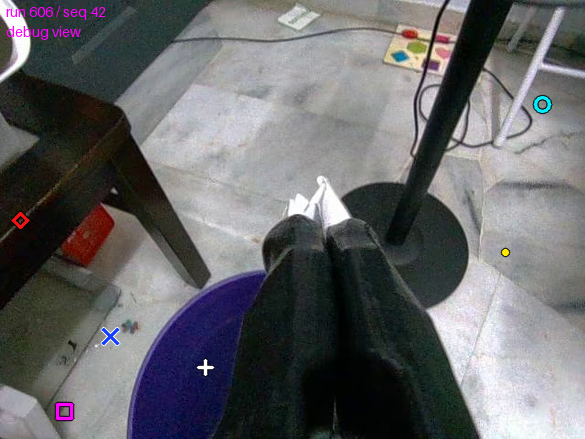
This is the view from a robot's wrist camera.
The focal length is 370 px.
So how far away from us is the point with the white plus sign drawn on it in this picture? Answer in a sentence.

Its depth is about 47.4 centimetres.

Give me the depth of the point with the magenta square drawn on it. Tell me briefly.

63.6 centimetres or so.

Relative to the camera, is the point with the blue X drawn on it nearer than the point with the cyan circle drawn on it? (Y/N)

Y.

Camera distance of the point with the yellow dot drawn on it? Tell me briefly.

74.7 centimetres.

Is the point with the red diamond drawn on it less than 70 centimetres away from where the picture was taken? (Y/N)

Y.

